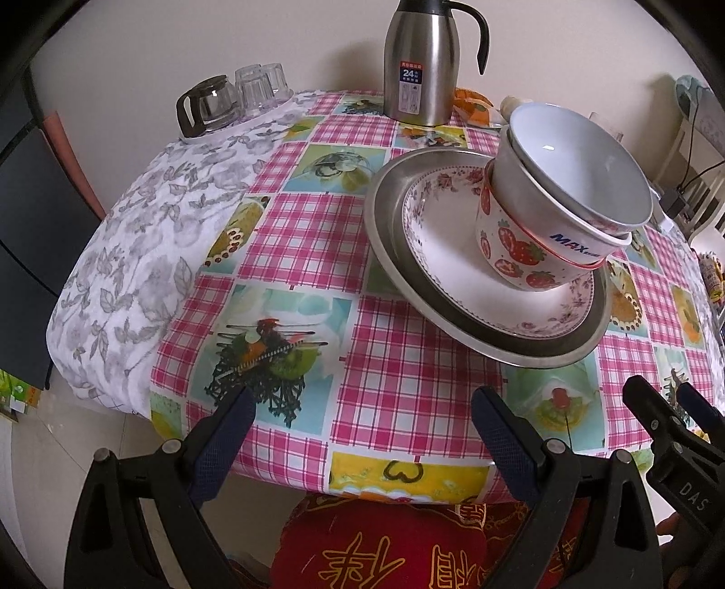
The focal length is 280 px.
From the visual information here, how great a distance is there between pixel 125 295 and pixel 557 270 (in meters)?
0.426

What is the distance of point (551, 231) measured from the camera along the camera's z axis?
127mm

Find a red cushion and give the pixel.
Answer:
(381,544)

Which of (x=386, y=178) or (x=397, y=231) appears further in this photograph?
(x=386, y=178)

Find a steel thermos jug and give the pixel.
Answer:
(419, 64)

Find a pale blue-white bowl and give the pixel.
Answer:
(585, 181)

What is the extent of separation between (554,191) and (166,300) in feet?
1.104

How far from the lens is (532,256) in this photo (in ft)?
0.494

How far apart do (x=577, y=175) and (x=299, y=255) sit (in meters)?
0.252

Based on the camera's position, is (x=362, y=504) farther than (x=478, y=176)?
No

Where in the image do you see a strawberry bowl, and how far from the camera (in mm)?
(521, 254), 157 mm

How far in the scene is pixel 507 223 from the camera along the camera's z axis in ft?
0.491

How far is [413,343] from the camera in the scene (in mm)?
212

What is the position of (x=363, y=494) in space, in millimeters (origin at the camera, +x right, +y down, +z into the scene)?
(1, 132, 170)

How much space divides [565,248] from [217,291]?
285mm

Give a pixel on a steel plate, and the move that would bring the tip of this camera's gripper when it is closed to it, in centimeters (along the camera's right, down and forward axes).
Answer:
[562, 351], offset (13.3, -0.8, 1.7)

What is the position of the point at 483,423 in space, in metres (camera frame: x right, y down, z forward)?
(0.048, 0.044, 0.095)

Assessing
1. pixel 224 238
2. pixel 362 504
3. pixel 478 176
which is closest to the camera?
pixel 362 504

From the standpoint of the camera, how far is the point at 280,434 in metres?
0.179

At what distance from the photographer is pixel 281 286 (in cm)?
24.2

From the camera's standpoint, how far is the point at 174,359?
20.1 centimetres

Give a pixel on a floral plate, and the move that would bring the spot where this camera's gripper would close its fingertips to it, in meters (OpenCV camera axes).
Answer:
(444, 254), offset (0.066, -0.080, 0.078)

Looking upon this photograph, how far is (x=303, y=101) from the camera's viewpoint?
465 mm
